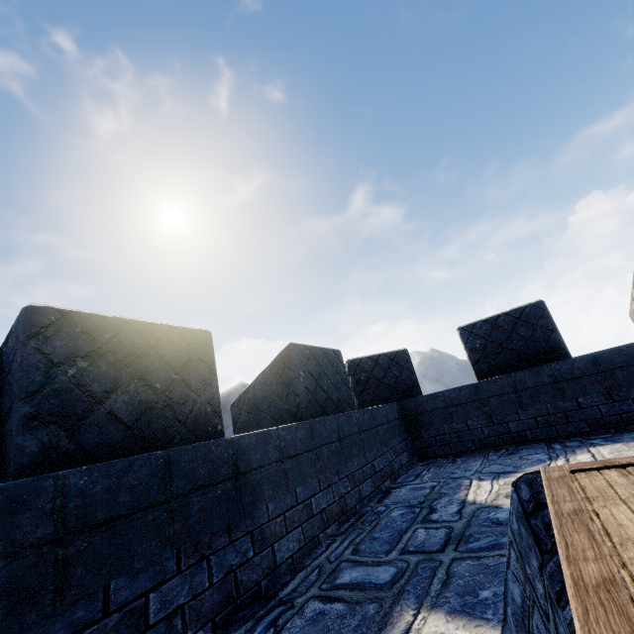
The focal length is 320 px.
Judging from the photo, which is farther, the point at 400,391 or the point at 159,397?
the point at 400,391

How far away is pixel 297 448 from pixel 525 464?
2736 millimetres

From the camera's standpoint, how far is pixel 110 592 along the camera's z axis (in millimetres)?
1477

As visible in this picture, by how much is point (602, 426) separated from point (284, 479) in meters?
4.39

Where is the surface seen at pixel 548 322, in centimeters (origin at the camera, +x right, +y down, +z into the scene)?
(361, 8, 495)

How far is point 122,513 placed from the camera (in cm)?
162

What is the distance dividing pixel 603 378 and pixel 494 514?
3174 millimetres

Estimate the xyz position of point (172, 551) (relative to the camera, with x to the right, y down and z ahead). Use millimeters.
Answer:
(-799, 1299, 1758)

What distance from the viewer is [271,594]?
2.07 m

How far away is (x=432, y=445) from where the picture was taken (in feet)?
17.4

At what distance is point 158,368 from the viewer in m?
2.37

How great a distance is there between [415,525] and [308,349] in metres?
2.28

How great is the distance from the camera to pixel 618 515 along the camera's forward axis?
2.00 m

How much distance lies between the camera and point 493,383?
195 inches

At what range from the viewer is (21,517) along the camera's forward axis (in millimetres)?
1321

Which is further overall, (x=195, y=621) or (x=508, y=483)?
(x=508, y=483)

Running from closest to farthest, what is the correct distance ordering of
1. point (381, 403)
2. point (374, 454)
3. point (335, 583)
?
point (335, 583), point (374, 454), point (381, 403)

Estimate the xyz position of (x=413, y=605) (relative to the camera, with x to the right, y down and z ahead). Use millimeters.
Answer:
(489, 1463, 1606)

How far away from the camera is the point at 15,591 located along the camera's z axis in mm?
1236

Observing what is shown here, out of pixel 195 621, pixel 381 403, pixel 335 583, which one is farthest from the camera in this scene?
pixel 381 403

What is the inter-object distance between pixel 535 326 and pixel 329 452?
156 inches

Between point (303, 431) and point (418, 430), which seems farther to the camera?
point (418, 430)

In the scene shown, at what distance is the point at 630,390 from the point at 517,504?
2.67 metres
